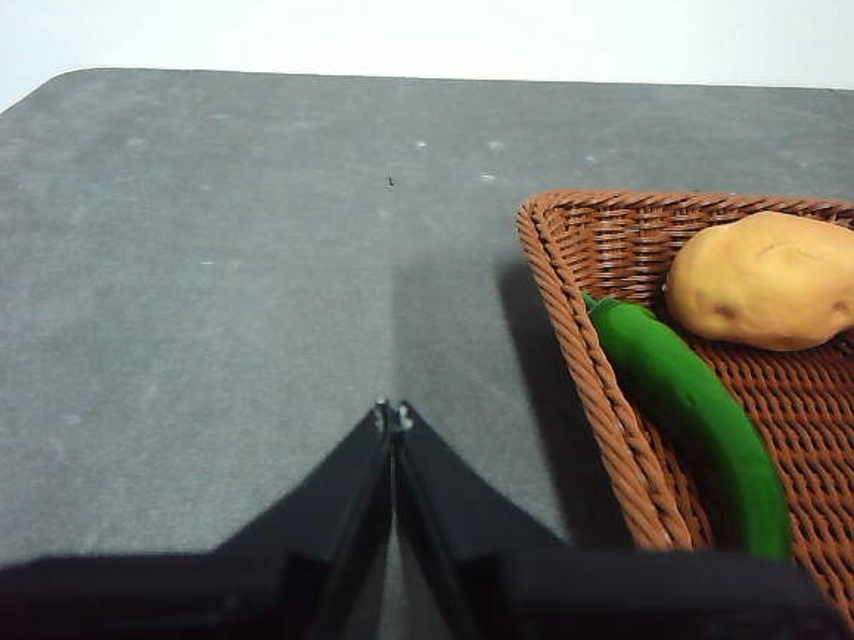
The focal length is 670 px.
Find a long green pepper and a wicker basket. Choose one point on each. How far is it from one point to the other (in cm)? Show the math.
Long green pepper: at (692, 412), depth ~ 25.5 cm
Wicker basket: at (574, 334), depth ~ 25.4 cm
Gap in the image plane ~ 5.4 cm
Depth gap = 25.5 - 25.4 = 0.1 cm
Distance = sqrt(gap in the image plane**2 + depth gap**2) = sqrt(5.4**2 + 0.1**2) = 5.4 cm
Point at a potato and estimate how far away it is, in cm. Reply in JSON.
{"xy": [766, 280], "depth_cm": 29.6}
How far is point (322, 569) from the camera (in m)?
0.069
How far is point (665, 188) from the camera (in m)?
0.519
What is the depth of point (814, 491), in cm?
25.7
